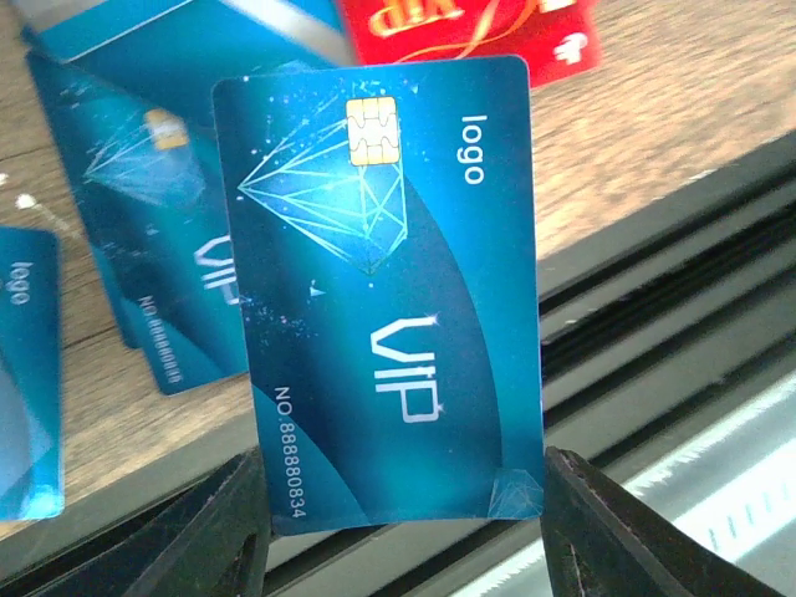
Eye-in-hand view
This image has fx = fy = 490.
Q: what depth is the red card near [549, 31] at
No need to be exact. Spell it out.
A: seventeen centimetres
Q: Work out how long the blue card near [379, 183] is. No need to be exact. Spell it out.
A: eight centimetres
Q: Give me the width of the blue card near [379, 183], please. No need to be exact. Spell it out.
A: five centimetres
Q: how far between the blue card near [379, 183] and the red card near [549, 31]
No need to be exact. Spell it out.
A: twelve centimetres
